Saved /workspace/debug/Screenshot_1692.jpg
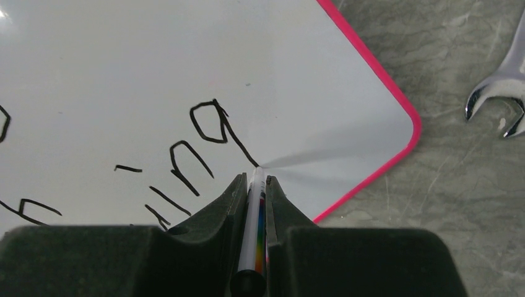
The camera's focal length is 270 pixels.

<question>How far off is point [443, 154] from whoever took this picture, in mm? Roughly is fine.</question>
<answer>about 206 mm</answer>
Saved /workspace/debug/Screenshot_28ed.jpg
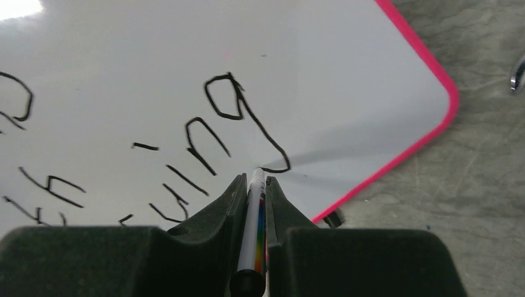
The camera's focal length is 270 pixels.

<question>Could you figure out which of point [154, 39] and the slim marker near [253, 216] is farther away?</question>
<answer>point [154, 39]</answer>
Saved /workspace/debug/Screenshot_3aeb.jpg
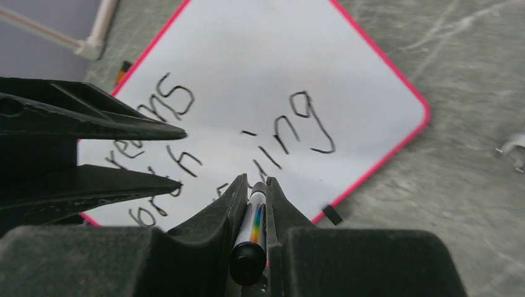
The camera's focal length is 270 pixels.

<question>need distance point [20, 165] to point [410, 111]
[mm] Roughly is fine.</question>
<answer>about 356 mm</answer>
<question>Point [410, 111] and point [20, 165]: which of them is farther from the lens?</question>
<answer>point [410, 111]</answer>
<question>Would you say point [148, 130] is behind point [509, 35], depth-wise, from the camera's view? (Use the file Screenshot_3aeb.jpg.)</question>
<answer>no</answer>
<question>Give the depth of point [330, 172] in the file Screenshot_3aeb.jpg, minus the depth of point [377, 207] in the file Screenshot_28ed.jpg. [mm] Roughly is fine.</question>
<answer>121 mm</answer>
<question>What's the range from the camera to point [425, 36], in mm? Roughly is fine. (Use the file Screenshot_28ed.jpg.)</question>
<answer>about 201 mm</answer>
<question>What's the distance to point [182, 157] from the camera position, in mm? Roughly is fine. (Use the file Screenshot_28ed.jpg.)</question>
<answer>about 203 mm</answer>
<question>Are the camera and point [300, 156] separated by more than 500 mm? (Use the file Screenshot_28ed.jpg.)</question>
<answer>no</answer>
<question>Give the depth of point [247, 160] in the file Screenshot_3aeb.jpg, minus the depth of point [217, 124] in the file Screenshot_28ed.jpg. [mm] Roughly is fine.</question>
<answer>152 mm</answer>
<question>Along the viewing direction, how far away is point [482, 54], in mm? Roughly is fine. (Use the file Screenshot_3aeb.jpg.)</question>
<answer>about 331 mm</answer>
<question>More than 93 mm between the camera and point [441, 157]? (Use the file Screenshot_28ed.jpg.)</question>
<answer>yes</answer>
